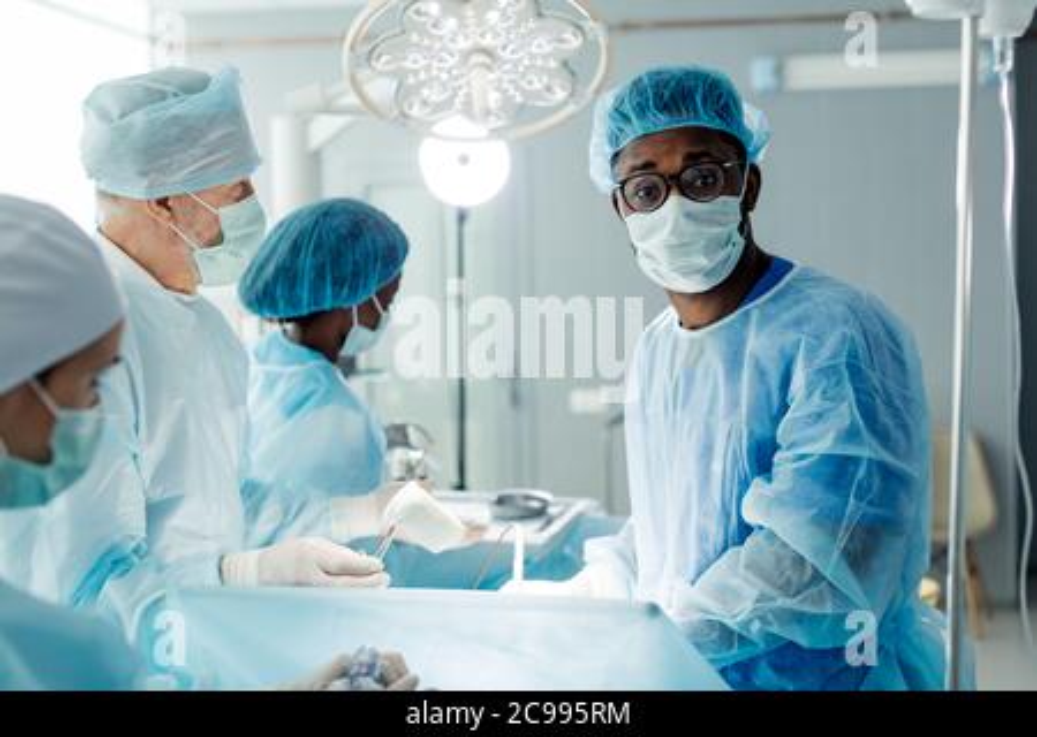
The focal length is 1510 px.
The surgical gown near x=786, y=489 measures 0.5 m across.
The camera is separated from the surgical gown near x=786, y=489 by 2.1 m.
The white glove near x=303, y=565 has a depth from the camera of 2.3 m.
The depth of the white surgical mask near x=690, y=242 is 2.1 m.
